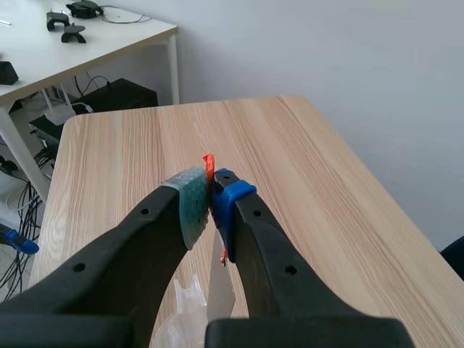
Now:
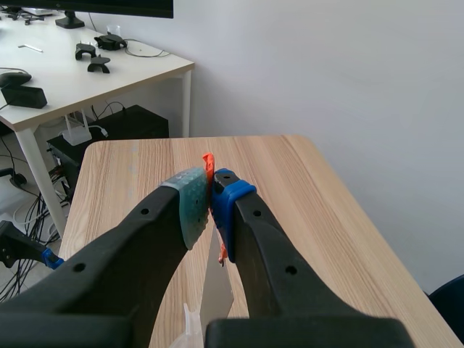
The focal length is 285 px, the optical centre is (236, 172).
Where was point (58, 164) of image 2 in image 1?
[44, 147]
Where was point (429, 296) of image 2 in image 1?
[442, 252]
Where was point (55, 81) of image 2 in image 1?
[26, 55]
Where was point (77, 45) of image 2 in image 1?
[48, 14]
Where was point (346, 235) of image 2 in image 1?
[351, 196]
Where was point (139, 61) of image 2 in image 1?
[118, 28]
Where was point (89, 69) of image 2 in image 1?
[63, 40]
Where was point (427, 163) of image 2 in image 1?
[433, 116]
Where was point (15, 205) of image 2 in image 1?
[7, 193]
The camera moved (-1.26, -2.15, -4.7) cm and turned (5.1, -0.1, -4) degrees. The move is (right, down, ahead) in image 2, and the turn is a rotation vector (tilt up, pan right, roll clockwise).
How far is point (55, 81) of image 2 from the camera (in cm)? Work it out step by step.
Same point in image 1: (26, 55)
Lens distortion: small
Without the rotation = (26, 55) rotated by (-5.1, 0.1, 4) degrees = (41, 70)
Parallax in x = 41 − 55 = -14 px
Pixels from centre = 41 − 236 = -195 px
Depth = (focal length × move right − pixels from centre × move ahead) ÷ parallax = (285 × (-1.26) − (-195) × (-4.7)) ÷ (-14) = (-359.1 − 916.5) ÷ (-14) = -1275.6 ÷ (-14) = 91.1 cm
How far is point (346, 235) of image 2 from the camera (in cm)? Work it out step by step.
Same point in image 1: (351, 196)
Lens distortion: small
Without the rotation = (351, 196) rotated by (-5.1, 0.1, 4) degrees = (350, 230)
Parallax in y = 230 − 235 = -5 px, too small to triangulate
Estimated depth ≈ 55.6 cm
